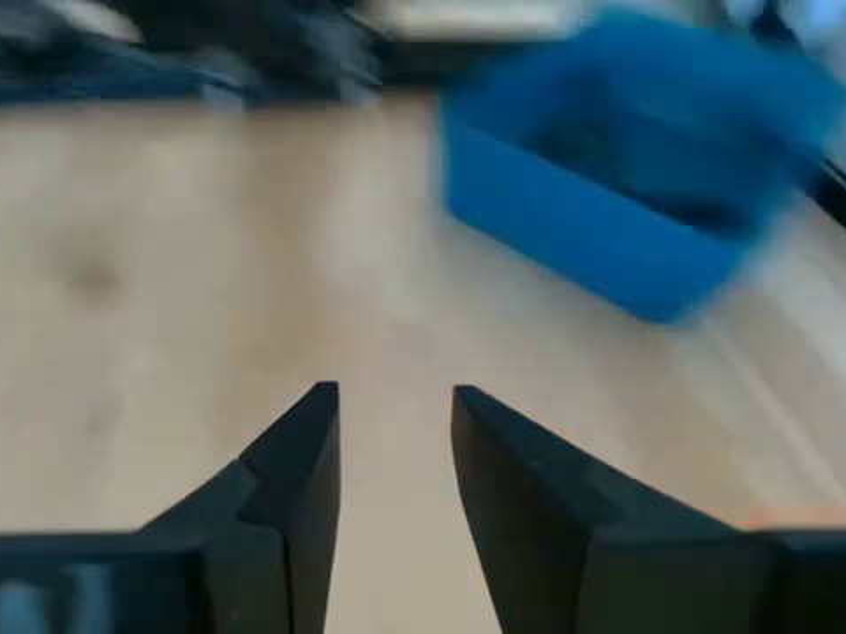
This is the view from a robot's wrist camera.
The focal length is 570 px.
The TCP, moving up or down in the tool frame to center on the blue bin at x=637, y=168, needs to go 12 mm up.
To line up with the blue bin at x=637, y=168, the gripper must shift right.
